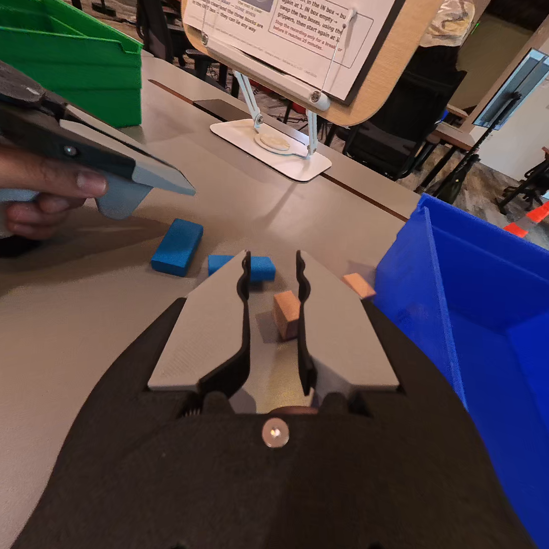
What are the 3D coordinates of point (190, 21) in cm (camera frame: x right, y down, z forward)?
(-12.5, -37.5, 34.1)

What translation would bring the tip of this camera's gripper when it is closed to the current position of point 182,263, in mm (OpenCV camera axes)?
(-83, 4, 56)

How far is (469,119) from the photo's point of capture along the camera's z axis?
4.379 m

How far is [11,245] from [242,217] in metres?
0.212

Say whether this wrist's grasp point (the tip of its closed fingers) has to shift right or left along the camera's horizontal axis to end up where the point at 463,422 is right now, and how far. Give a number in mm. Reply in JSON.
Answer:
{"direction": "right", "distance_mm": 46}

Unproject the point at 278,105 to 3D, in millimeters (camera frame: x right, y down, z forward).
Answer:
(69, -2651, 3604)

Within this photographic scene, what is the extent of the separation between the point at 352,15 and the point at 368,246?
27.1cm

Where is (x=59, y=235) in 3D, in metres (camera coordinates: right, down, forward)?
(-0.195, -0.035, 0.209)

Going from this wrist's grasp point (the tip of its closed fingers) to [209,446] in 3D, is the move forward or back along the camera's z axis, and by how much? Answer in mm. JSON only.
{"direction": "back", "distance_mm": 105}

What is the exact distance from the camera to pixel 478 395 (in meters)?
0.222

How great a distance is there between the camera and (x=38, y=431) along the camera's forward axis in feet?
0.418

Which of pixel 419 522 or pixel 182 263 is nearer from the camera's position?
pixel 419 522

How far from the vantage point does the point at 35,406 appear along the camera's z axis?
0.134 meters

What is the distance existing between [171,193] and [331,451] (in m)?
0.315

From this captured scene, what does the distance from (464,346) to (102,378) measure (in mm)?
331

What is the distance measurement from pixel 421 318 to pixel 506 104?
5.911 feet

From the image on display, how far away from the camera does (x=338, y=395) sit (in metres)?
0.060

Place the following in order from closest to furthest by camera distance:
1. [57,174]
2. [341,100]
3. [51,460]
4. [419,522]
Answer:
[419,522]
[51,460]
[57,174]
[341,100]

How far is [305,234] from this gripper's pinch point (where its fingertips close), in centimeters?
17.3

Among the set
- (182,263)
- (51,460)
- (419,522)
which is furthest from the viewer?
(182,263)

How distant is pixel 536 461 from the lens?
196 mm

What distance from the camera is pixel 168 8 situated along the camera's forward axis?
2.270 meters

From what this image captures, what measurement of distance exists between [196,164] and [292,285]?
9.88 inches

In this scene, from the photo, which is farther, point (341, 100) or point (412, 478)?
point (341, 100)

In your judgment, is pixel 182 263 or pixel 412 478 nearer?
pixel 412 478

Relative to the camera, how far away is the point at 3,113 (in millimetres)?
115

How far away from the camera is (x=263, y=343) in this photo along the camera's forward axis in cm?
19.8
